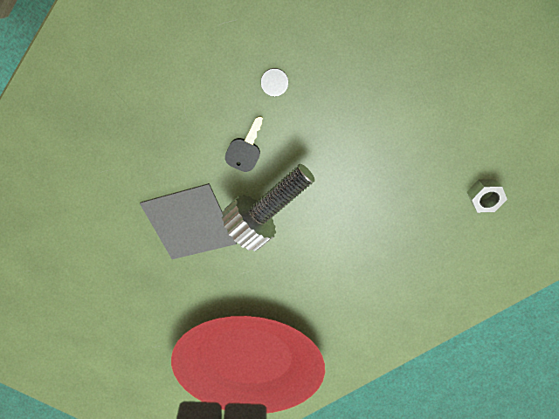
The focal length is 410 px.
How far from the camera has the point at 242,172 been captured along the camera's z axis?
0.365 meters

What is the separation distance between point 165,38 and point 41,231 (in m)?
0.236

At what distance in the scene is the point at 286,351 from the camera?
48.8 cm

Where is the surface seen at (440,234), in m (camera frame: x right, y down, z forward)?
(0.154, 0.024, 0.396)

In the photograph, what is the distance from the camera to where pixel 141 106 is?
334 millimetres

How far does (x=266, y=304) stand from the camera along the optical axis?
45.2 centimetres

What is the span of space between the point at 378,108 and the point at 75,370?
490 mm

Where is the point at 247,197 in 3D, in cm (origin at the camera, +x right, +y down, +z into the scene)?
(-2.9, -1.1, 37.0)

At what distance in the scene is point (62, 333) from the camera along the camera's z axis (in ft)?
1.602

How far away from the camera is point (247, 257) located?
41.7 centimetres

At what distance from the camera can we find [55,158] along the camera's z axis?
0.361m

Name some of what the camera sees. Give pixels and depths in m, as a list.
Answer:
- bolt (256,217): 0.352 m
- coin (274,82): 0.319 m
- nut (489,202): 0.368 m
- key (244,149): 0.349 m
- plate (248,363): 0.503 m
- tile (188,221): 0.392 m

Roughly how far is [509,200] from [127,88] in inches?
13.53

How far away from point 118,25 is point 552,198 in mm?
391

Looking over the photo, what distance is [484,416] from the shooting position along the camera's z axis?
79.29 inches
